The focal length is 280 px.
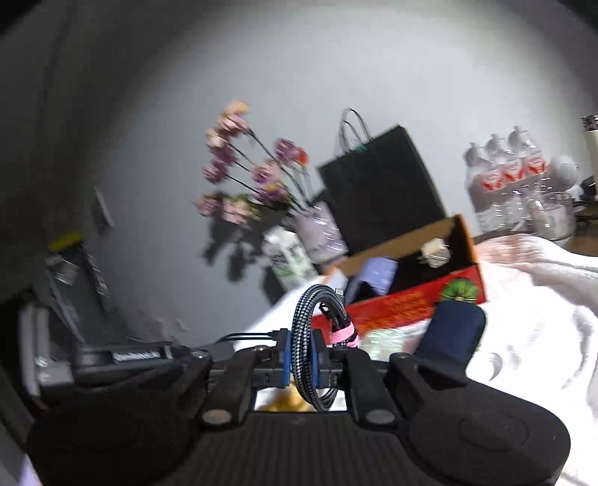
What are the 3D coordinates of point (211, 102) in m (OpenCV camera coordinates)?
(-0.325, -0.607, 0.845)

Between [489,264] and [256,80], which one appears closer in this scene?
[489,264]

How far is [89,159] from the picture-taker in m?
1.551

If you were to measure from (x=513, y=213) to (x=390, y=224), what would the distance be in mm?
337

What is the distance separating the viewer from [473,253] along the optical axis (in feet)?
1.113

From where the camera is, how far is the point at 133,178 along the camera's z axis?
129.7cm

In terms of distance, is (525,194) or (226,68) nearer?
(525,194)

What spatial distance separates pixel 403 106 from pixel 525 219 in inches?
15.70

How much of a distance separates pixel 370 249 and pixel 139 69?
1.389m

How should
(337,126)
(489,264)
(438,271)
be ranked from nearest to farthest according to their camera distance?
(489,264)
(438,271)
(337,126)

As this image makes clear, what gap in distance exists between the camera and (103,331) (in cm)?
215.5

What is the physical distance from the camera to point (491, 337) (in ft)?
0.898

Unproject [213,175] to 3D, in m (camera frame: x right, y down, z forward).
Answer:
(-0.240, -0.258, 0.710)

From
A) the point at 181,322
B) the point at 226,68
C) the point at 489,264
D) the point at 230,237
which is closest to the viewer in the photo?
the point at 489,264

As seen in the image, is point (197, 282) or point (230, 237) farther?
point (197, 282)

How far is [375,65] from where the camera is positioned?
1.806 feet

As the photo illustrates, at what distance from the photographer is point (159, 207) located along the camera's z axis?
1.262 metres

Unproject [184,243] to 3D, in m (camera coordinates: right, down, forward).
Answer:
(-0.571, -0.125, 1.273)

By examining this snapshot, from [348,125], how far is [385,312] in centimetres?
52.1

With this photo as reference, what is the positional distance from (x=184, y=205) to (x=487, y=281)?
1181 millimetres

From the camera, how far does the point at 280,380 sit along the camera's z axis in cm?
9.5

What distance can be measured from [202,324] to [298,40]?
57.23 inches

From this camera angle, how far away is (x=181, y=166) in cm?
106.4
